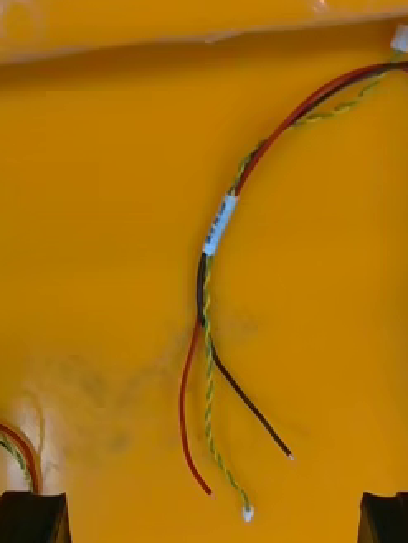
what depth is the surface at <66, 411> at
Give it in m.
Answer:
Looks like 0.270 metres.
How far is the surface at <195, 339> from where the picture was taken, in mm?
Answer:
The depth is 256 millimetres.
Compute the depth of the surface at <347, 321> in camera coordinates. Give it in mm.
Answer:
Its depth is about 253 millimetres.
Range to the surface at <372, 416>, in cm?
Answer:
I'd say 27.1 centimetres.
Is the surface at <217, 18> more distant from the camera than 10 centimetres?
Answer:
yes
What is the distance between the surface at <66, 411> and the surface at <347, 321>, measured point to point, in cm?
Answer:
They're about 11.7 centimetres apart.
